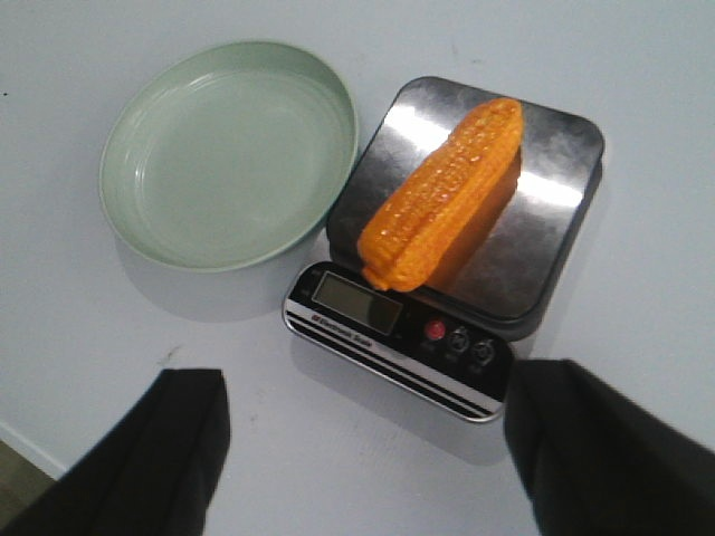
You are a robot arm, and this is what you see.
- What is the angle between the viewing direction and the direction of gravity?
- 25°
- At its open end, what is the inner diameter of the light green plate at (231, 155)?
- 0.188m
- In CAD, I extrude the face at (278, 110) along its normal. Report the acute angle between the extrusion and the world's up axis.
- 3°
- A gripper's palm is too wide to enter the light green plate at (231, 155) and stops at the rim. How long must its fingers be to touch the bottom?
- 0.020m
